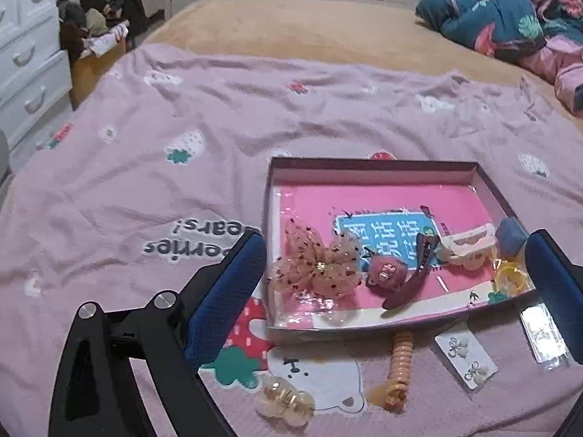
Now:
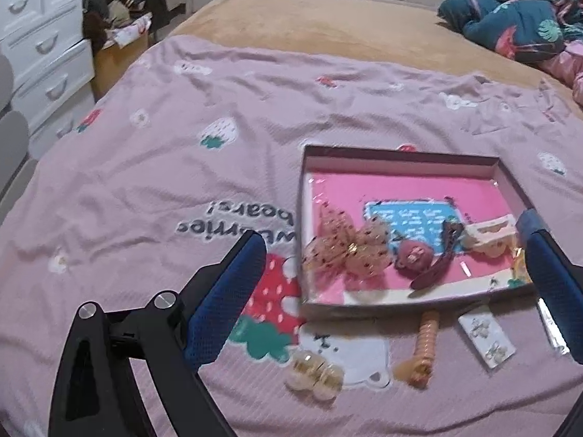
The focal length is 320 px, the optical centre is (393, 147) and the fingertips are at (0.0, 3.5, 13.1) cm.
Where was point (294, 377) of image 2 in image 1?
[263, 404]
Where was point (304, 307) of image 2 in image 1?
[271, 331]
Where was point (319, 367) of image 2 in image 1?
[288, 394]
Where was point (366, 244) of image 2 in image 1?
[334, 262]
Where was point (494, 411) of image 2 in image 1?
[475, 433]
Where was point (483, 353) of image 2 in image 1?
[462, 373]
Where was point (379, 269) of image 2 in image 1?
[348, 289]
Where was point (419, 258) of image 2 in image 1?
[391, 275]
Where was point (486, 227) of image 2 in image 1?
[463, 239]
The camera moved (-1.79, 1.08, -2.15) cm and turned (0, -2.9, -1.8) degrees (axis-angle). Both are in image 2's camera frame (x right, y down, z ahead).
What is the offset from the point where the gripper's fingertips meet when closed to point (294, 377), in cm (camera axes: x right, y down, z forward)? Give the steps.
In image 1: (263, 404)
Lens distortion: too large to triangulate
Estimated depth ≈ 19.2 cm
Right of the camera ≈ -7.7 cm
Down from the camera ≈ 17.9 cm
From the fingertips = (right, down, depth) − fingertips = (-7.7, 17.9, 19.2) − (0.0, 3.5, 13.1) = (-7.7, 14.4, 6.1) cm
Between the fingers? no
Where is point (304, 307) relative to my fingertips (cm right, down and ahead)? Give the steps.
In image 1: (271, 331)
Lens distortion: too large to triangulate
Estimated depth ≈ 23.5 cm
Right of the camera ≈ -7.4 cm
Down from the camera ≈ 13.4 cm
From the fingertips = (right, down, depth) − fingertips = (-7.4, 13.4, 23.5) − (0.0, 3.5, 13.1) = (-7.4, 9.9, 10.4) cm
Between the fingers? no
